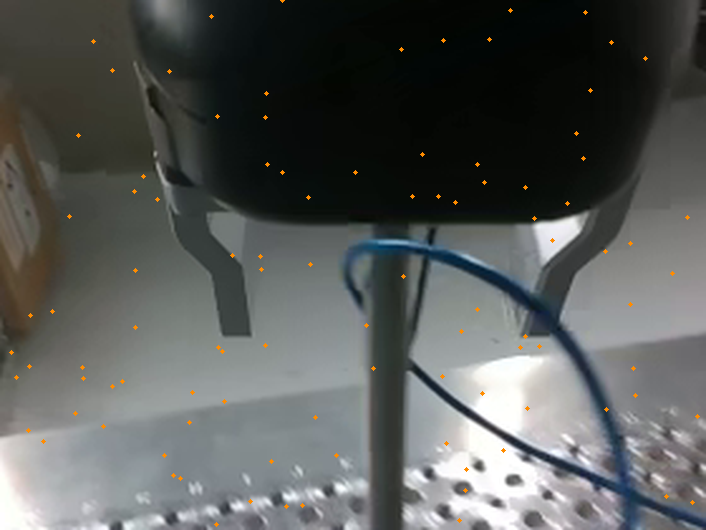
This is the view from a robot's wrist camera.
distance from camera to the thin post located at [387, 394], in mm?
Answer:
199
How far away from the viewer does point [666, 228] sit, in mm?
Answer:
1931
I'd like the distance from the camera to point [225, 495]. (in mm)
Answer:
291
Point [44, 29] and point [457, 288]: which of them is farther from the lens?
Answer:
point [44, 29]
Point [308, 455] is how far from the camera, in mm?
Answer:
309
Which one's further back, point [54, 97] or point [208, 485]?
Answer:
point [54, 97]
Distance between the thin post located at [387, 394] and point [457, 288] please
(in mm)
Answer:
1559
